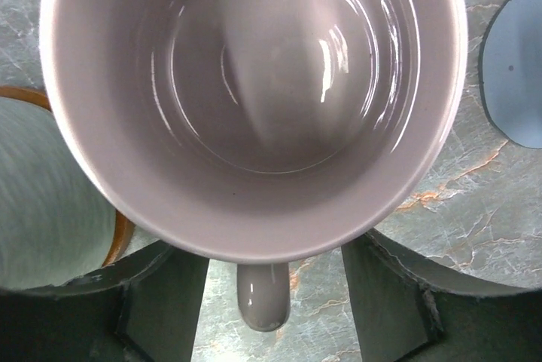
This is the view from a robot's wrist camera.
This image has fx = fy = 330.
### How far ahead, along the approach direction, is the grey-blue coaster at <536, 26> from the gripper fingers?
6.6 cm

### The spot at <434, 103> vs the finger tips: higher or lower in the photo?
higher

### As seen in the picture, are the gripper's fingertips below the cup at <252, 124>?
yes

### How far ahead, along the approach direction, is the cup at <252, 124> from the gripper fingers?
1.6 cm

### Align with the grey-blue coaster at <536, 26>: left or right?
right

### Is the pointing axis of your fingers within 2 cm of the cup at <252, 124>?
no

